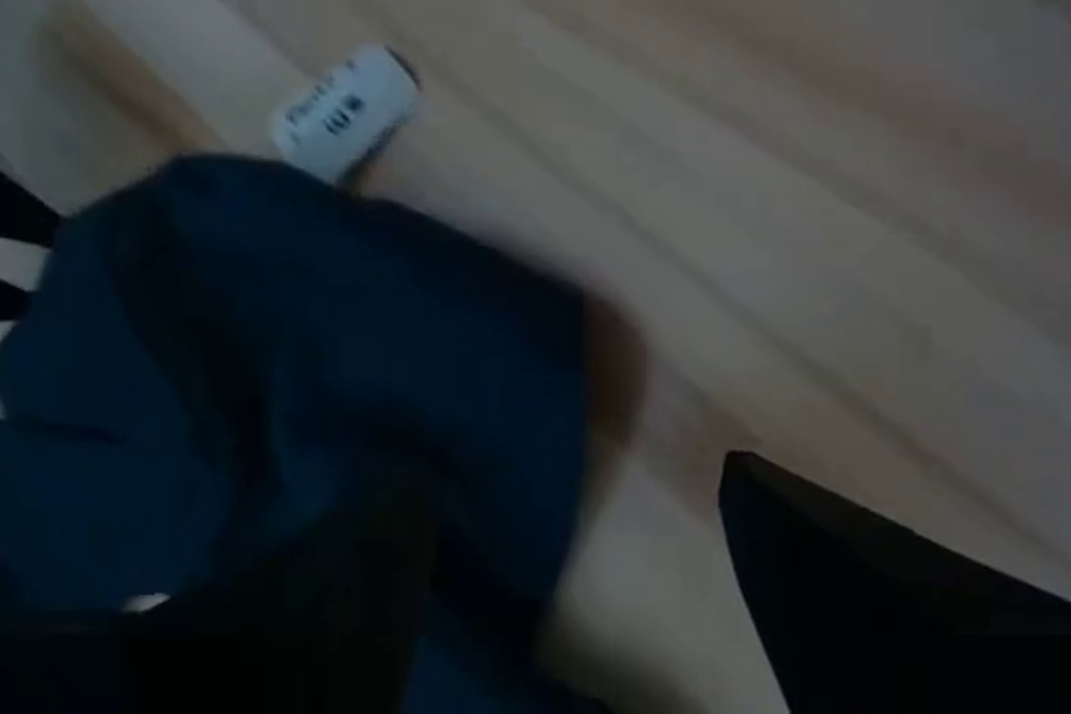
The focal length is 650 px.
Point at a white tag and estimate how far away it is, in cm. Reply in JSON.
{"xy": [346, 110], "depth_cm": 21.9}
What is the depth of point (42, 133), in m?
0.321
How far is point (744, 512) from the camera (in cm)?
9.4
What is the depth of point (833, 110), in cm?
15.9
